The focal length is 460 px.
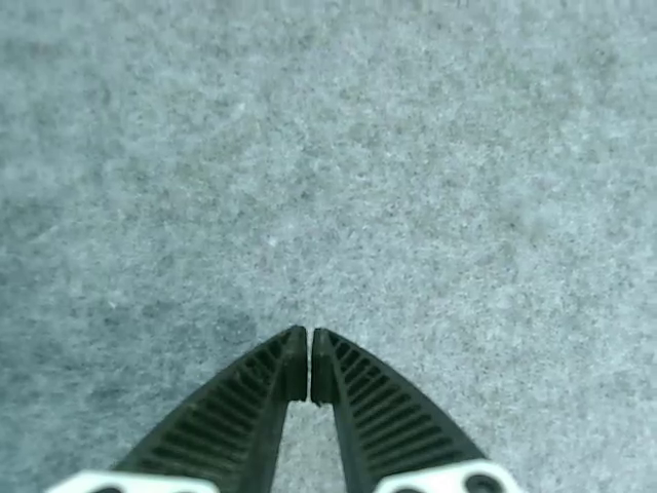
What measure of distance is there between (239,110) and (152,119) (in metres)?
0.029

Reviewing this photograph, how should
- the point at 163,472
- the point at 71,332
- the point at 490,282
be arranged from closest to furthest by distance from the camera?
the point at 163,472 < the point at 71,332 < the point at 490,282

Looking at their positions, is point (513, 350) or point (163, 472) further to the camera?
point (513, 350)

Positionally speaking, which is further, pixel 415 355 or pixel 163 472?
pixel 415 355

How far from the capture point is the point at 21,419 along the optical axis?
130 millimetres

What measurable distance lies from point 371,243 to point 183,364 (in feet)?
0.239

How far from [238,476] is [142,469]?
0.016m

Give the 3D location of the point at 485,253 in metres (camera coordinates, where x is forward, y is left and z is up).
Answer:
(0.174, -0.053, -0.003)

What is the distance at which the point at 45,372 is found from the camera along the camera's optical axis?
0.134 meters

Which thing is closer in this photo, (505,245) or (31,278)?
(31,278)

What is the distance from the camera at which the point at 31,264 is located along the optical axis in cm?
13.9

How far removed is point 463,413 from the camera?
6.28 inches

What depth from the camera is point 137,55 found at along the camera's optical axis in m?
0.159

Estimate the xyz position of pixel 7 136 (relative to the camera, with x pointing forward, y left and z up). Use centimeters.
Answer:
(14.5, 10.5, 3.4)

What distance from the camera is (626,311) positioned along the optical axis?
0.183 metres

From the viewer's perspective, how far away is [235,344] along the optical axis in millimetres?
147

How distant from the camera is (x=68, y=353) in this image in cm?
13.6

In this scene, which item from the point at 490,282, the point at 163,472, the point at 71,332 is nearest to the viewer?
the point at 163,472

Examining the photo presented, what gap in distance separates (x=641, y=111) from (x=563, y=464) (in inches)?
6.02

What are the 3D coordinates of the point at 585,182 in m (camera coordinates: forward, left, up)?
(0.191, -0.099, 0.026)

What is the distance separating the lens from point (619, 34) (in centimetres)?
21.1

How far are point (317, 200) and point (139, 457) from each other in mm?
101
